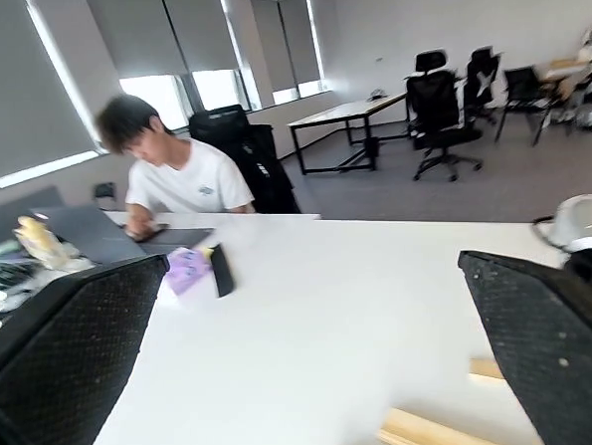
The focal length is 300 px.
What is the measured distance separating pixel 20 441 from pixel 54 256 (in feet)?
3.932

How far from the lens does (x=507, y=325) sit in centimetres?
7.1

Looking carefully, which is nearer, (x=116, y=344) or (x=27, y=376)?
(x=27, y=376)

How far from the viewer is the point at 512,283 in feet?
0.230

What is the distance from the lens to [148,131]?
1.099 metres

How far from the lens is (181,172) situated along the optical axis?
3.948 ft

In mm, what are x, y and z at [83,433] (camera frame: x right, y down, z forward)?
(-42, 42, 58)

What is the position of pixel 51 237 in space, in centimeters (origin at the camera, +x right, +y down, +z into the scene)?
(-79.2, 5.0, 99.8)

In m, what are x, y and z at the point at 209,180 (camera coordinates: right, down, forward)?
(-0.335, -0.160, 1.190)

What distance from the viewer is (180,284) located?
70.7 centimetres

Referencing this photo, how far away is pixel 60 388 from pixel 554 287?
9.6 centimetres

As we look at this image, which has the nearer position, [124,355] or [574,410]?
[574,410]

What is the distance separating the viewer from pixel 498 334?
7.5 cm

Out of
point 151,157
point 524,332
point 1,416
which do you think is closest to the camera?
point 1,416

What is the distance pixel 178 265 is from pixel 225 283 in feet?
0.402

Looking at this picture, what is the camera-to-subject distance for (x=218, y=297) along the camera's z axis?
65.9cm

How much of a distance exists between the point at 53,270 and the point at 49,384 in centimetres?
121.4

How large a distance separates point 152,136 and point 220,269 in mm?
631

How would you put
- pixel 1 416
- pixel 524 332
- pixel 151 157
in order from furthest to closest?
pixel 151 157 → pixel 524 332 → pixel 1 416

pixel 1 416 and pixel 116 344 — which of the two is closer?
pixel 1 416

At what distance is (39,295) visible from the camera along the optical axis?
0.062 meters

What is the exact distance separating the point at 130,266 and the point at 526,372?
0.325 ft

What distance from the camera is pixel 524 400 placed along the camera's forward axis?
64mm
